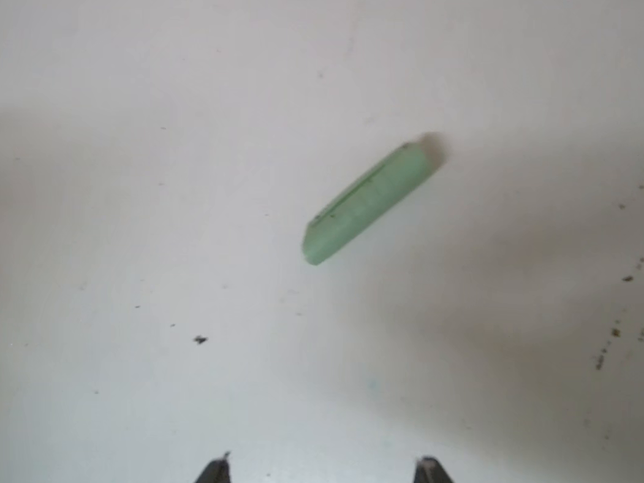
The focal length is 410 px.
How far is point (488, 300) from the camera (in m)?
0.144
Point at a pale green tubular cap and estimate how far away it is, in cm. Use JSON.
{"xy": [402, 171], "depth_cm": 16.2}
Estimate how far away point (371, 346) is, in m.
0.158
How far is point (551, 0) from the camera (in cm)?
15.0
